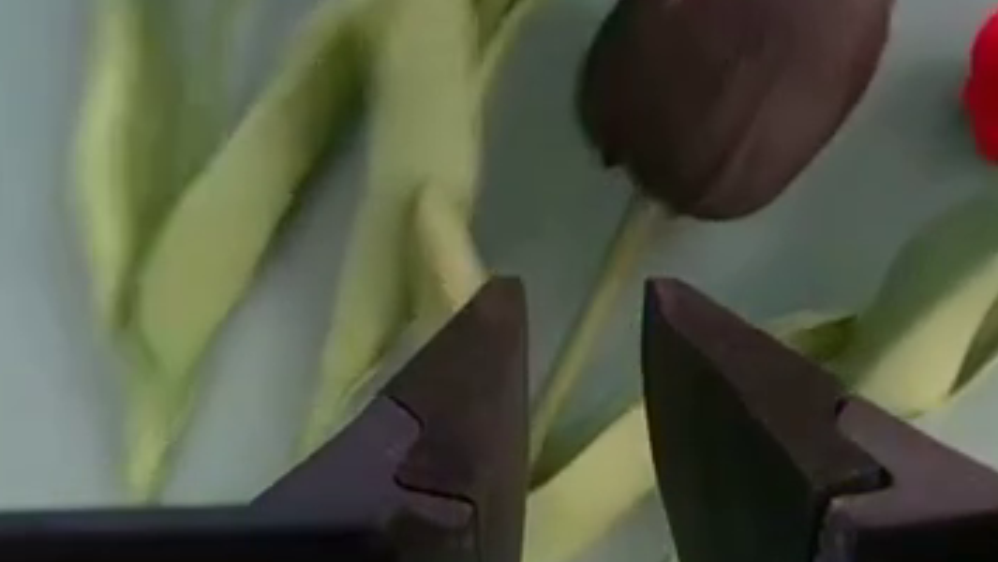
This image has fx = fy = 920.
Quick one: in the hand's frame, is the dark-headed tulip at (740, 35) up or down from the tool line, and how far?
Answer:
Up by 3 cm.
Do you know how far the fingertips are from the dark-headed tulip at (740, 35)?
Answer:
4 cm.
